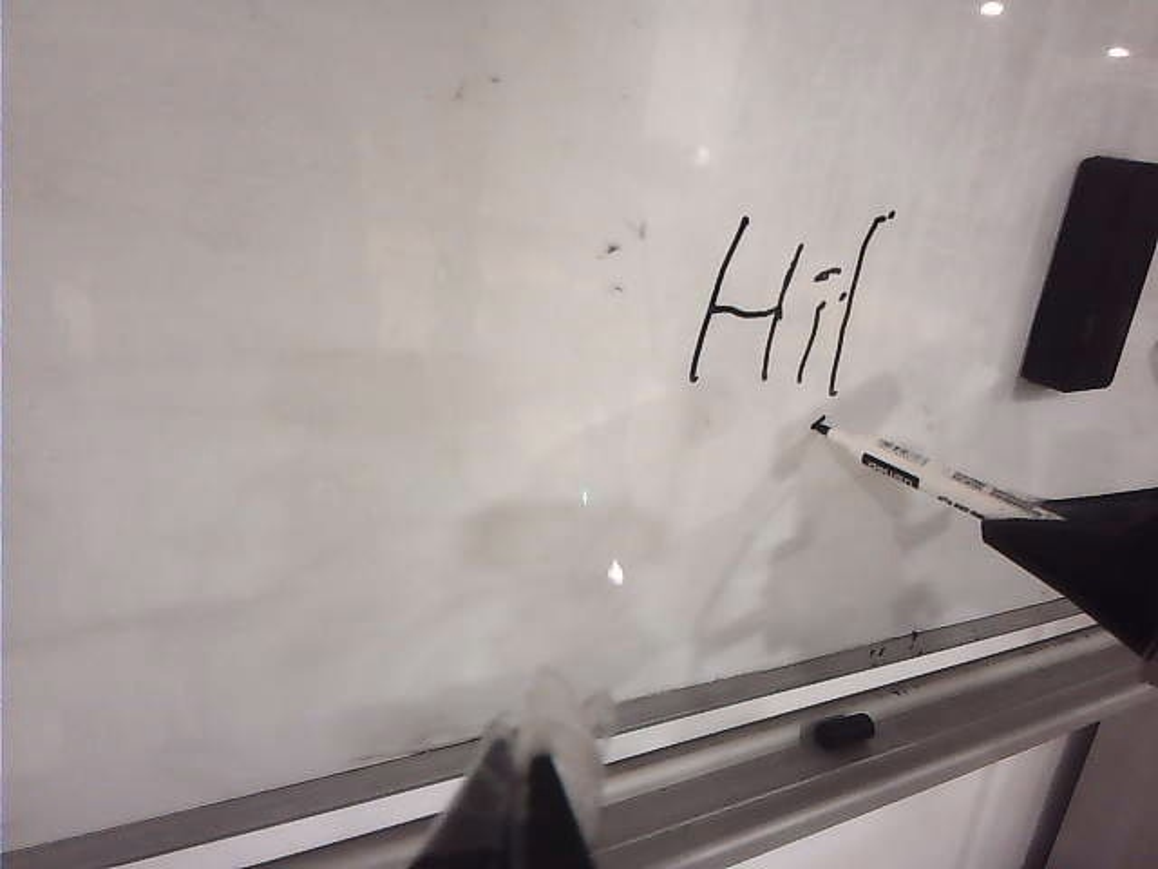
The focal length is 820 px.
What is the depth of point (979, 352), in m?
0.458
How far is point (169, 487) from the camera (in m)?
0.274
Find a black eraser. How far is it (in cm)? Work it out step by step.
Location: (1091, 272)
Opposite edges: (1064, 391), (1130, 159)
Span in the image = sqrt((1130 - 1064)**2 + (391 - 159)**2) = 241 px
Real span ~ 12.7 cm
Distance from the camera = focal length * real span / span in the image = 820 * 12.7 / 241 = 43.2 cm
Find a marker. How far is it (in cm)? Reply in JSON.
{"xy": [927, 473], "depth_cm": 38.1}
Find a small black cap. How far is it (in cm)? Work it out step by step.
Location: (840, 732)
Opposite edges: (809, 736), (874, 728)
Span in the image = sqrt((874 - 809)**2 + (736 - 728)**2) = 65 px
Real span ~ 3.9 cm
Distance from the camera = focal length * real span / span in the image = 820 * 3.9 / 65 = 49.2 cm
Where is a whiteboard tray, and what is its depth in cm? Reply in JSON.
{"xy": [724, 784], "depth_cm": 43.4}
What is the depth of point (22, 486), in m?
0.253
